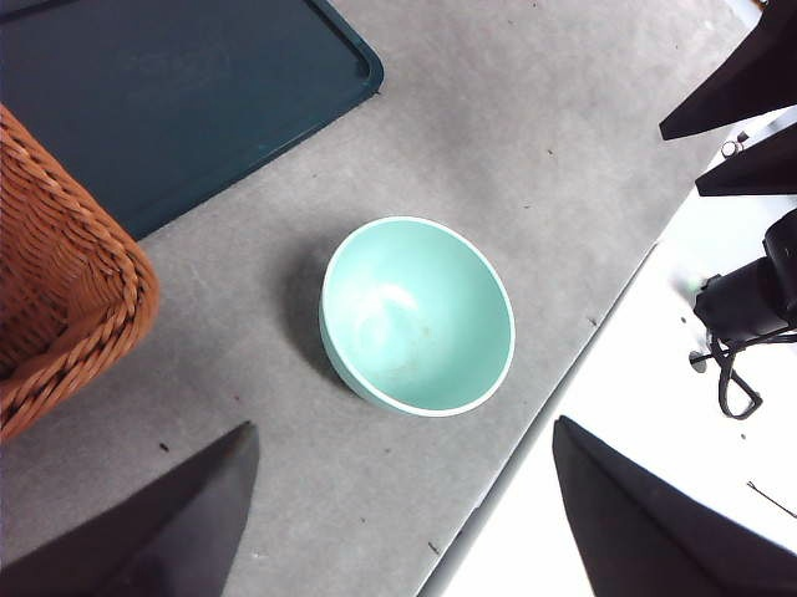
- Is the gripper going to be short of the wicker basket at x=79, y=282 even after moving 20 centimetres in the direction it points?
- no
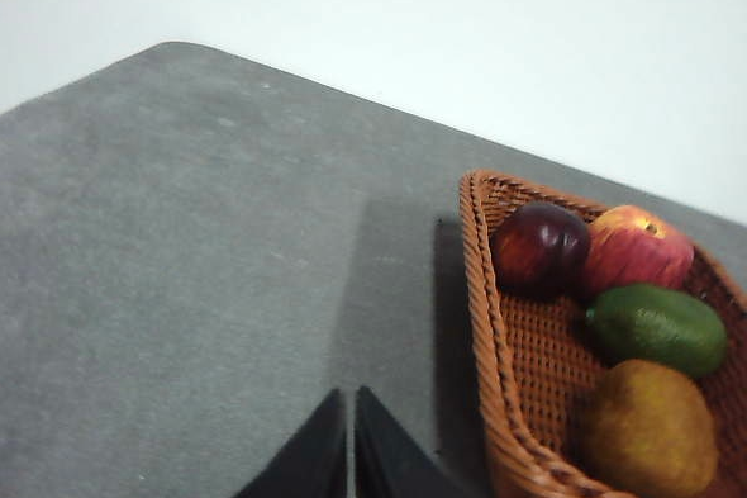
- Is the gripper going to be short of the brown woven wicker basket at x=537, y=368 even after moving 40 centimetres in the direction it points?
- no
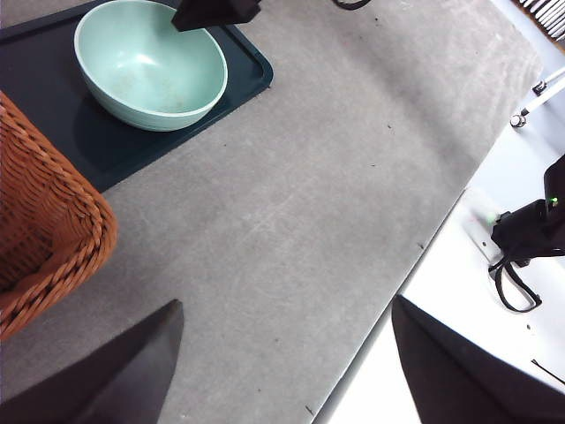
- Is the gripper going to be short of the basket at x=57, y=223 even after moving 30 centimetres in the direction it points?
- no
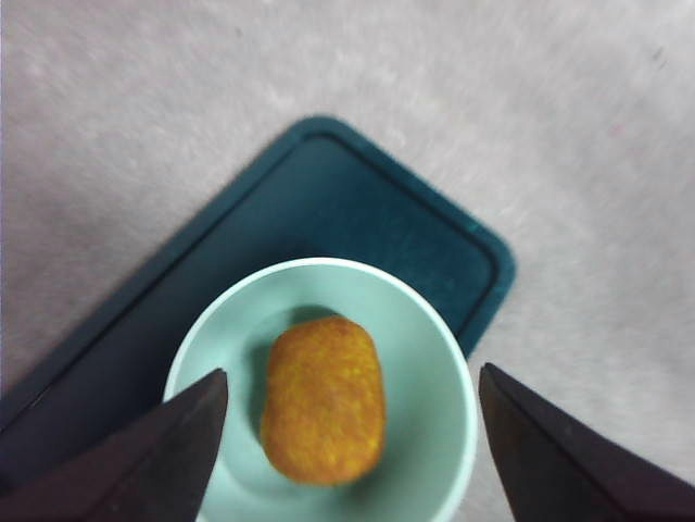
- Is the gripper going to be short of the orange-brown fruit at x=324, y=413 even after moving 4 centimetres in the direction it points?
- yes
